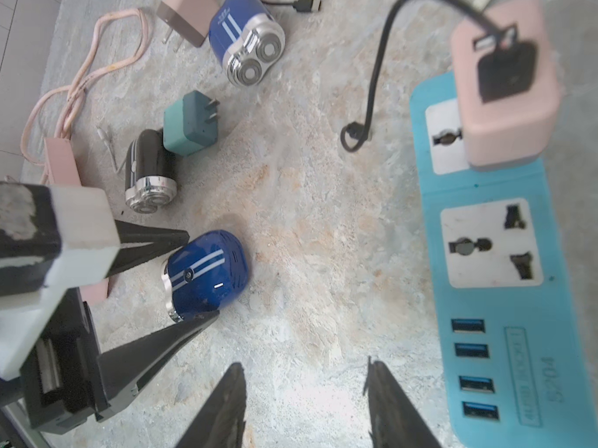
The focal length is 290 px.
So is the blue shaver at (207, 273) left of the fingers, or right of them?
A) right B) left
B) left
Move the jaws to point at the teal adapter at (186, 127): how far each way?
A) left by 4in, down by 1in B) left by 4in, up by 1in C) right by 4in, down by 1in D) right by 4in, up by 1in
B) left by 4in, up by 1in
I need the distance from the fingertips to the teal power strip at (502, 293).
A) 12in B) 5in C) 8in D) 4in
D) 4in
Depth to the teal adapter at (186, 127), please.
A) 10in B) 20in C) 7in D) 14in
A) 10in
What is the Euclidean distance from the gripper fingertips to the black shaver at (148, 170)?
A) 4in B) 1in C) 2in D) 9in
D) 9in
Say the depth of the blue shaver at (207, 273).
A) 8in B) 6in
A) 8in
